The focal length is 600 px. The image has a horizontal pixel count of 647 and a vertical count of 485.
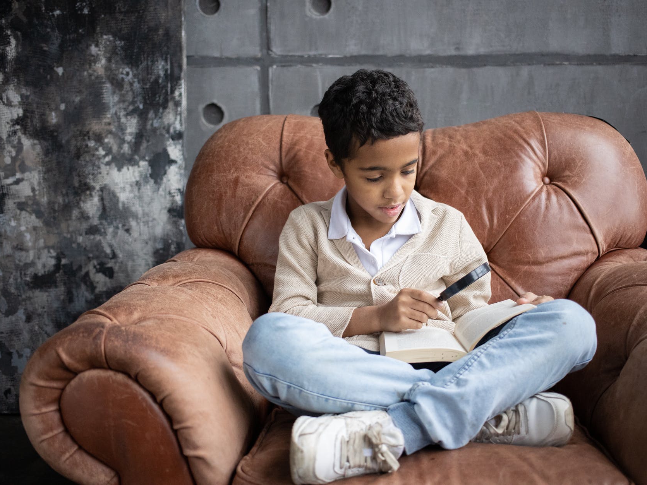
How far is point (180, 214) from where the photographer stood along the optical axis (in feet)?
7.13

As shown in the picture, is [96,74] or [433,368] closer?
[433,368]

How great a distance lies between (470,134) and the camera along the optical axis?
1.69 meters

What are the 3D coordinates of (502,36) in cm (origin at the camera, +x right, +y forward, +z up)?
(64, 213, 74)

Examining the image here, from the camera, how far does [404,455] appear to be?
1016mm

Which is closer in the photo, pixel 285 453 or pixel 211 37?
pixel 285 453

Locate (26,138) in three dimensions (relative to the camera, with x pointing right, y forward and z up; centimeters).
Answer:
(-104, 211, 36)

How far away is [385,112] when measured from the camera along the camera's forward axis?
127 centimetres

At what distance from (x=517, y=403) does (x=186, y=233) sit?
156cm

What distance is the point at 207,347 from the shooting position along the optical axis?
114cm

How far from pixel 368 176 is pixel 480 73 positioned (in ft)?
3.53

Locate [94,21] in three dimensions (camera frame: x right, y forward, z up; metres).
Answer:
(-0.79, 2.08, 0.77)

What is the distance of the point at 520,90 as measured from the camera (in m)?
2.16

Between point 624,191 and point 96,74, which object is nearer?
point 624,191

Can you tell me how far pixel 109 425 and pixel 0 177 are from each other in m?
1.46

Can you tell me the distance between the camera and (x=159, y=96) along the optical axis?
2.10m

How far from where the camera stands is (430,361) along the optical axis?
1.19 meters

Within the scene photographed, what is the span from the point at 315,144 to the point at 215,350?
29.7 inches

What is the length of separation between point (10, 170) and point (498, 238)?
65.8 inches

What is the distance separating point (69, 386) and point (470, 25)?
5.89ft

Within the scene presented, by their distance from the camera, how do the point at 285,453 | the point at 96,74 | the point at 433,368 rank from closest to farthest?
the point at 285,453 → the point at 433,368 → the point at 96,74

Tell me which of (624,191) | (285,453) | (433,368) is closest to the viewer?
(285,453)

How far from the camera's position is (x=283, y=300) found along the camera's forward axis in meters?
1.41
